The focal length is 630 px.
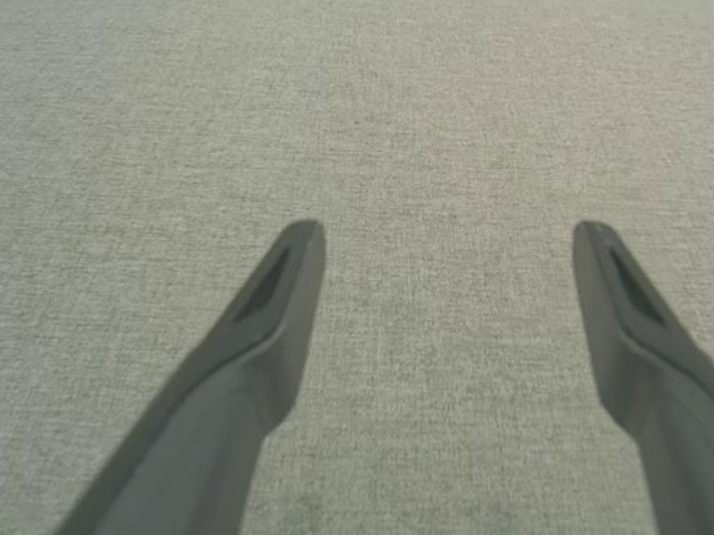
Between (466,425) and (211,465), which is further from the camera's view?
(466,425)

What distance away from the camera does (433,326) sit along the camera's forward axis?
7.13 inches

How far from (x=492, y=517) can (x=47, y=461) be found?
106 mm

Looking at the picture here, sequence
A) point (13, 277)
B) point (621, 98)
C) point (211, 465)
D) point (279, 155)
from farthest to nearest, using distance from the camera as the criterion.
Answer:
point (621, 98), point (279, 155), point (13, 277), point (211, 465)

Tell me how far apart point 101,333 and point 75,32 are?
17.3cm

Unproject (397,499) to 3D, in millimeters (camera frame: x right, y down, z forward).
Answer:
(10, 55, 153)

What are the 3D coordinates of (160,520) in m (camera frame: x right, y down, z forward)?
(-0.019, 0.025, 0.067)

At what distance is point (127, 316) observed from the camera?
0.602 ft

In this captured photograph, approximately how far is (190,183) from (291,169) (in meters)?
0.034

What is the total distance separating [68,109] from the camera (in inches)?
9.74

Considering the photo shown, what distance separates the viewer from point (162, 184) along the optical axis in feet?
0.714

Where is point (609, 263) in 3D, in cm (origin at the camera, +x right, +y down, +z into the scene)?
(3.8, 0.0, 9.2)

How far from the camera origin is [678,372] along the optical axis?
0.075m

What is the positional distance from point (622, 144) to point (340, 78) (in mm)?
121

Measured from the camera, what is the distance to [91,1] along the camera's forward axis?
1.007 feet

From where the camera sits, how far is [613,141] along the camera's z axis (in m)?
0.237

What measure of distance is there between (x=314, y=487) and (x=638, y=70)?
0.771ft

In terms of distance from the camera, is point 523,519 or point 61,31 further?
point 61,31

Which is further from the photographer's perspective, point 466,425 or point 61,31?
point 61,31

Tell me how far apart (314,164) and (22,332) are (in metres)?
0.103

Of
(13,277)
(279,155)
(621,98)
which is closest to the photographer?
(13,277)

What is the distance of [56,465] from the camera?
0.159 metres

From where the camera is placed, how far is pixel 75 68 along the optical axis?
0.879ft
